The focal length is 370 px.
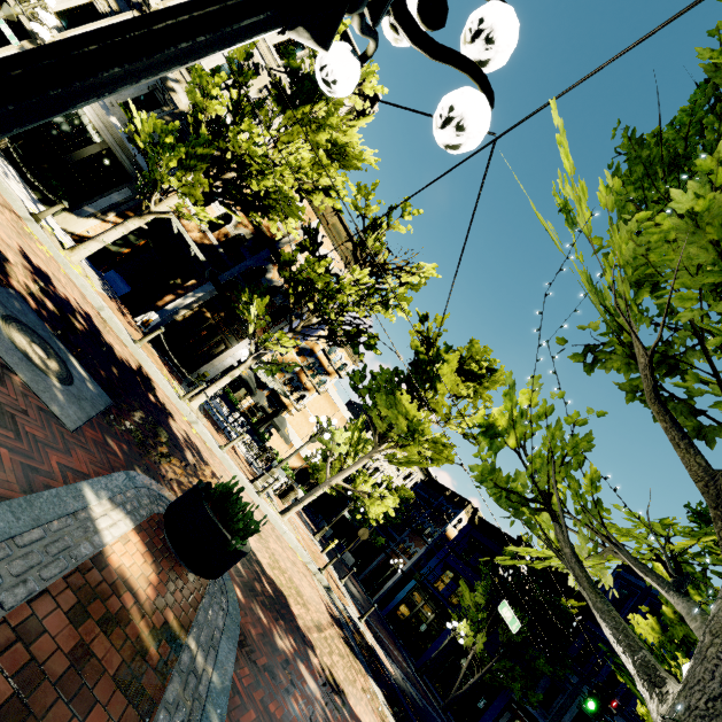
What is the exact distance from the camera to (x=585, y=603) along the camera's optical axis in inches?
726

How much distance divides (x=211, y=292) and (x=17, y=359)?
12.0 m

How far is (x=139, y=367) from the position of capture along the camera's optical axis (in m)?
9.60

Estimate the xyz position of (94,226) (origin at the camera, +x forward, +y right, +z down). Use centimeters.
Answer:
(1363, -990, -498)

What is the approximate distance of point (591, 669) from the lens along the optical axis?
19.8m

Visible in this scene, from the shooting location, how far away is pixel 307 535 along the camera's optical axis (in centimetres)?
1780

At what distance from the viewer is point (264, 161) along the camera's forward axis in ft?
31.6

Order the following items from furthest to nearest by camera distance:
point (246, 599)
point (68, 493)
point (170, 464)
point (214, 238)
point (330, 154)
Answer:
1. point (214, 238)
2. point (330, 154)
3. point (170, 464)
4. point (246, 599)
5. point (68, 493)

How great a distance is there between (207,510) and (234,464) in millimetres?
8708

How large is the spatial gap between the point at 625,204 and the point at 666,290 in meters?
1.92

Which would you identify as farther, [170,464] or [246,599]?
[170,464]

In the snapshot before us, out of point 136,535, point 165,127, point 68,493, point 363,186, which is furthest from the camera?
point 363,186

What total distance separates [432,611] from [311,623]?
24.0 m

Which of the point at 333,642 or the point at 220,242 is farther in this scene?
the point at 220,242

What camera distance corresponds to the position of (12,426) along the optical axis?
315 cm

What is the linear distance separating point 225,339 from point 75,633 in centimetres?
1448

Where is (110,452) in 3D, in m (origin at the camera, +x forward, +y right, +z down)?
(4.56, -3.12, 1.15)

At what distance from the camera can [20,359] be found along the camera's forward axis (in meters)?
4.03

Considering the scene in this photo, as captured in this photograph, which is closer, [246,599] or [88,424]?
[88,424]

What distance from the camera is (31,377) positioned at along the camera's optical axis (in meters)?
4.00

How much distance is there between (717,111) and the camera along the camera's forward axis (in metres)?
2.57

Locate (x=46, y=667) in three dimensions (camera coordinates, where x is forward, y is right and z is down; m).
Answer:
(1.86, -1.61, 1.56)

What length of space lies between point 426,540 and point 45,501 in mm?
34911
